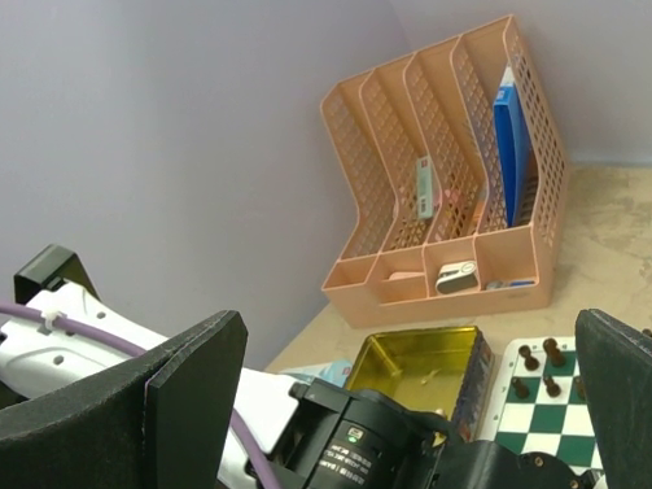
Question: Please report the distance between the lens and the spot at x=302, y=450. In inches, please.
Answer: 11.7

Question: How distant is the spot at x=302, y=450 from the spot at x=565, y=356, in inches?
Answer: 16.9

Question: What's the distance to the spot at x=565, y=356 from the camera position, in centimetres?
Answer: 61.3

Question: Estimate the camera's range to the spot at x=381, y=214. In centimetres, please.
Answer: 99.2

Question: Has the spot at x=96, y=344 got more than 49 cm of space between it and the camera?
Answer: nope

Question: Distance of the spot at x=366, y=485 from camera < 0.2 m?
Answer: nope

